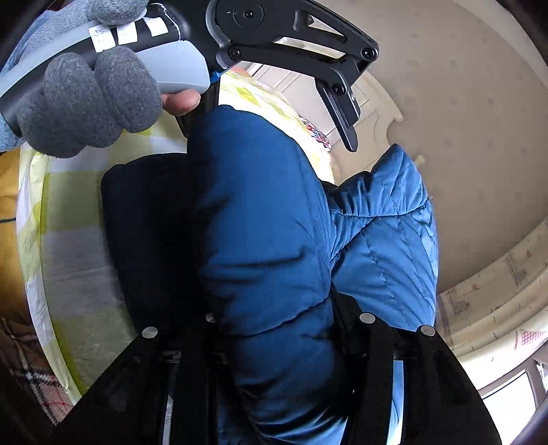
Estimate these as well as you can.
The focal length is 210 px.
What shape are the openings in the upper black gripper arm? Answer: They are elongated slots with angled or rounded ends.
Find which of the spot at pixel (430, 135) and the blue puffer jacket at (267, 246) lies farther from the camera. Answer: the spot at pixel (430, 135)
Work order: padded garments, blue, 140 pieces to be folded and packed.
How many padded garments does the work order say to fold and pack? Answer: 140 pieces
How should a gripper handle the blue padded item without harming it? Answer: Grip gently, avoid snagging the fabric
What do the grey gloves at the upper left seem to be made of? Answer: Knitted fabric
